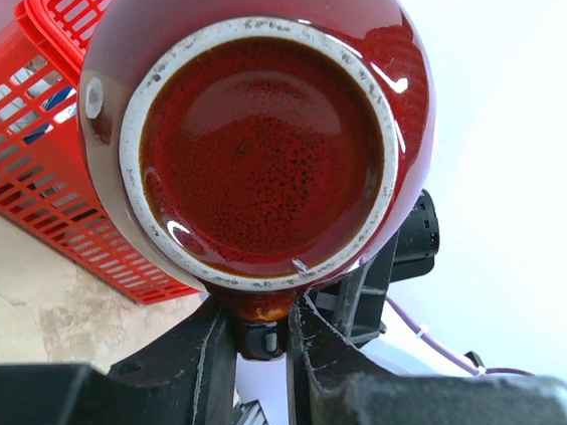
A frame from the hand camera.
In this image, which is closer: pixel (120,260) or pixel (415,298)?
pixel (120,260)
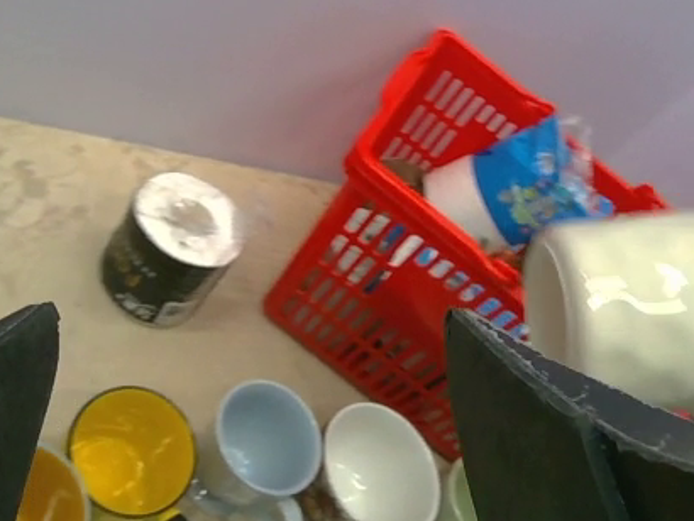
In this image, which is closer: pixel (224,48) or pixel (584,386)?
pixel (584,386)
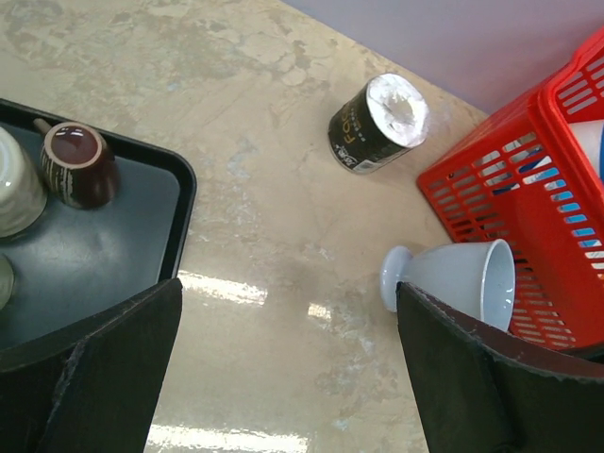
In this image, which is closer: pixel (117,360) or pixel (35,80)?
pixel (117,360)
